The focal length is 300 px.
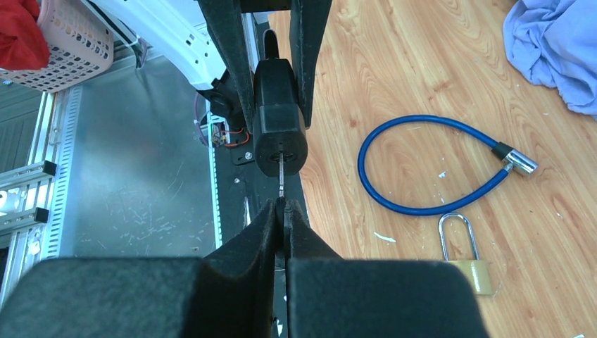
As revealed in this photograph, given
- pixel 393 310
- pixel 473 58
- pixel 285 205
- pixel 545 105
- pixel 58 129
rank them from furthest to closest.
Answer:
pixel 58 129 > pixel 473 58 > pixel 545 105 > pixel 285 205 > pixel 393 310

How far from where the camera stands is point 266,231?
10.1 centimetres

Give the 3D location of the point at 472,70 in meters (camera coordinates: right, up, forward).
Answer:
(0.315, 0.174, 0.537)

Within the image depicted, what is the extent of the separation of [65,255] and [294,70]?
2.156 feet

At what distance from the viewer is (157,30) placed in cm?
39.5

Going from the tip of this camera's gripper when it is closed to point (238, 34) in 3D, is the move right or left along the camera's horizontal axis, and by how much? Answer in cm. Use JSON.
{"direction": "left", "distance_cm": 2.2}

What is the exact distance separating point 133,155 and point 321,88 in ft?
1.381

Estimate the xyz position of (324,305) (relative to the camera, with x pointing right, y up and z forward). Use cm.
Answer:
(0.3, -1.4, 3.1)

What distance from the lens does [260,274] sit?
2.76 inches

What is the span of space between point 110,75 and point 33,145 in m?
0.250

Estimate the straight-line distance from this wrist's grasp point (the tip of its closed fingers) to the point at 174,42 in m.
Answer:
0.362

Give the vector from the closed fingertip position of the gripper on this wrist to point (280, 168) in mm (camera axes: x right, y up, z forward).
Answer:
(-3, 19, 24)

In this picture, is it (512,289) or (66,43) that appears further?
(66,43)

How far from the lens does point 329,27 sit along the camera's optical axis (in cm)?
65.2

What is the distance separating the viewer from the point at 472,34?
56.3 centimetres

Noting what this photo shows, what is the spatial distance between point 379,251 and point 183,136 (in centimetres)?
44.3

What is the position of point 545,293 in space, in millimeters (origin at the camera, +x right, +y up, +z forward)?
(328, -167, 394)

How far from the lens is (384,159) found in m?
0.514

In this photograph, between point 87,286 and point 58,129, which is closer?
point 87,286

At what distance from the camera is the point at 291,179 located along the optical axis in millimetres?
544

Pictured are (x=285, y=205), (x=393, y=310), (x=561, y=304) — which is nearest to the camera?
(x=393, y=310)

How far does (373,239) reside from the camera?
47.0cm

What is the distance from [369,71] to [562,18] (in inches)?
11.56

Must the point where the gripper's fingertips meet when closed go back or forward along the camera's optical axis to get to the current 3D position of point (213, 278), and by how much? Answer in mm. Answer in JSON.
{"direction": "back", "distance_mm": 107}

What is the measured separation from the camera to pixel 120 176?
631 mm

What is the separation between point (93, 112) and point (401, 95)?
27.69 inches

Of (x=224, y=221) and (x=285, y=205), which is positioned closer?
(x=285, y=205)
